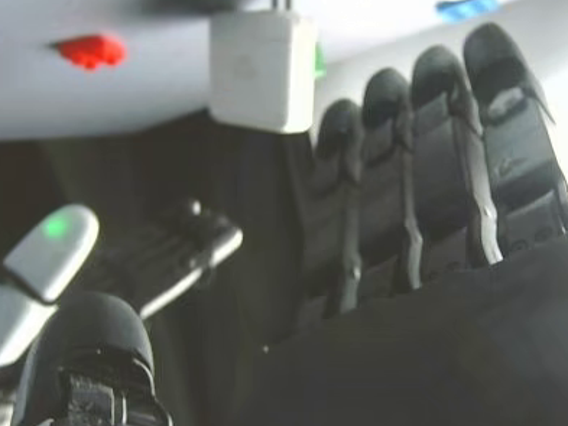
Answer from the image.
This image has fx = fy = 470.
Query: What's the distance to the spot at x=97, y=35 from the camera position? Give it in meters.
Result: Approx. 0.362 meters
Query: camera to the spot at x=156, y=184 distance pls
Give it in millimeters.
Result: Approx. 907 millimeters
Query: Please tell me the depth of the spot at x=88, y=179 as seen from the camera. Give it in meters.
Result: Approx. 0.852 meters
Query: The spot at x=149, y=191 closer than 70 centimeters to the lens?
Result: No
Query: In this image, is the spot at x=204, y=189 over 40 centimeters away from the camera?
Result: Yes
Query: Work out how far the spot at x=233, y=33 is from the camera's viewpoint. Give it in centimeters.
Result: Approx. 33.2 centimeters
